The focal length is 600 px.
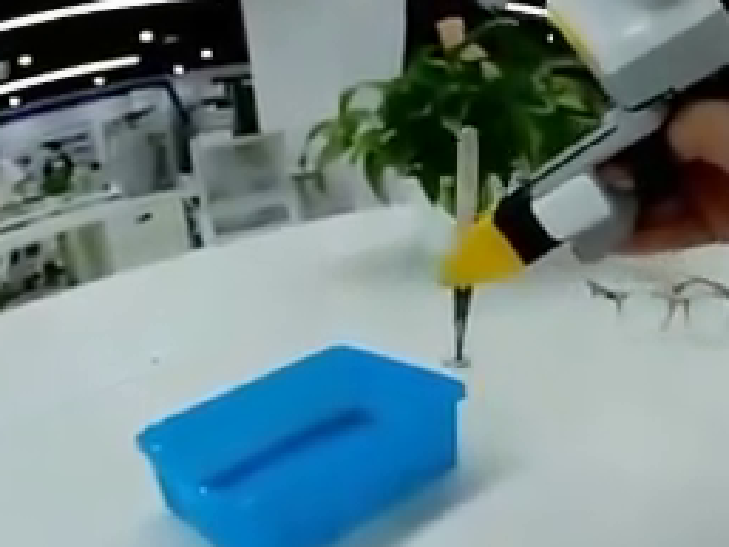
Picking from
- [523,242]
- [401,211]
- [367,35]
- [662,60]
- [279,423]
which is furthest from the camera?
[367,35]

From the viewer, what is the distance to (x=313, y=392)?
41.2 cm

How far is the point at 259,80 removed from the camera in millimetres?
3819

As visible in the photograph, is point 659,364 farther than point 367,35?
No

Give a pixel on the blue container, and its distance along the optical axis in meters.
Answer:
(304, 446), 0.390 meters

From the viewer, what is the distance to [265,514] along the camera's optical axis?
0.844 ft

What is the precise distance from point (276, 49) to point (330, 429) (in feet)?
11.643

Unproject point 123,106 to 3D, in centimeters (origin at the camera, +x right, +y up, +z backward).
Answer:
(-218.1, 168.0, -519.7)

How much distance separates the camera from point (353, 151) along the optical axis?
2.662 feet

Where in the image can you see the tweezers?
[460,310]

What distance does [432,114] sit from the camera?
0.716 meters

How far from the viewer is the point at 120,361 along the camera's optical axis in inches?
23.95

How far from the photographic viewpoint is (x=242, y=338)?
63.1 centimetres

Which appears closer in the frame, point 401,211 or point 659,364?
point 659,364

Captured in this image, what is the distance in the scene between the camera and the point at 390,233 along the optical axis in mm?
1101

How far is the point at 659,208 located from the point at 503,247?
0.075 metres

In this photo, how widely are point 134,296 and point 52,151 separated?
484.7 cm

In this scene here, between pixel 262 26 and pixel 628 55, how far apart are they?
12.602 feet

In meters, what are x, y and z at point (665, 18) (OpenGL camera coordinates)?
(0.115, 0.106, -0.199)
